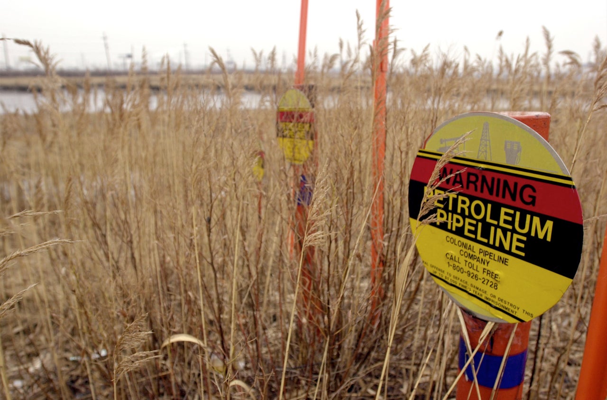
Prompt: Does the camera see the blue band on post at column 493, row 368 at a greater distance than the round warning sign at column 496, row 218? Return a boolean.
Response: true

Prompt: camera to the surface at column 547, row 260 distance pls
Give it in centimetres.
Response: 59.3 cm

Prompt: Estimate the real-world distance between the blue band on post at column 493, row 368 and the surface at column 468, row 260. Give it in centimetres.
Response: 20.1 cm

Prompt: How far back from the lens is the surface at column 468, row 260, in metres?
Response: 0.704 m

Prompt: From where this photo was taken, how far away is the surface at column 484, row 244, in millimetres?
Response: 672 mm

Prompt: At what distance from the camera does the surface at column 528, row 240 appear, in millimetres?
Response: 613 mm

